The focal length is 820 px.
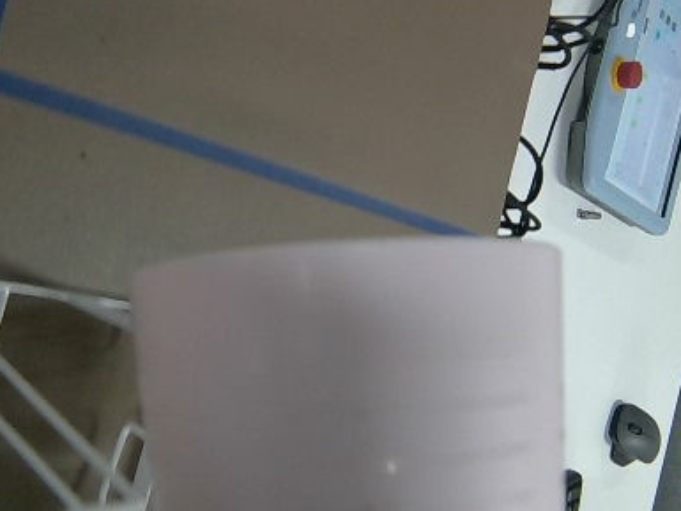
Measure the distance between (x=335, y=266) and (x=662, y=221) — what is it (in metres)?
0.954

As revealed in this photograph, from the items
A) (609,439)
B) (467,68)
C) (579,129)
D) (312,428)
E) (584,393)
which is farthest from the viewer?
(609,439)

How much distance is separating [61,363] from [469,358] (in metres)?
0.306

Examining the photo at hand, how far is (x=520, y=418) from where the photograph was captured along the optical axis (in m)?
0.115

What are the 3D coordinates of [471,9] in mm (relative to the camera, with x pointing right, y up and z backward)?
(88, 166, -549)

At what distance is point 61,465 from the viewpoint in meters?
0.385

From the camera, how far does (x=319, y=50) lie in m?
0.458

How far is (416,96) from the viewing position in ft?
1.724

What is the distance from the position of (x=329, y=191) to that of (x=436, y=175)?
100mm

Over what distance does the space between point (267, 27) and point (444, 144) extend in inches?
6.76

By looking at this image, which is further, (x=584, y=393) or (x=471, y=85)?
(x=584, y=393)

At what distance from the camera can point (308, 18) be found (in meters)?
0.448

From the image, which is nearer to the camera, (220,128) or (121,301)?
(121,301)

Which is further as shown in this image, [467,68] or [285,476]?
[467,68]

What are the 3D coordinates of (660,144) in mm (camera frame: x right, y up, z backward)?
(366, 128, -955)

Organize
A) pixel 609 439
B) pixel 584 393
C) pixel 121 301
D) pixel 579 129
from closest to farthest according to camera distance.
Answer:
pixel 121 301 → pixel 579 129 → pixel 584 393 → pixel 609 439

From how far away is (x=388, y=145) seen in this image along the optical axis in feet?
1.686

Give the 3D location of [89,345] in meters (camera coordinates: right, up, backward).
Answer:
(-0.119, -0.043, -0.384)

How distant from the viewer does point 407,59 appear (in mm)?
512

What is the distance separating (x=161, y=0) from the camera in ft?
1.248

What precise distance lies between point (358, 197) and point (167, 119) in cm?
14.8

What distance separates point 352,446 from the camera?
0.106 meters

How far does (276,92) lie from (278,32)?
3.2 cm
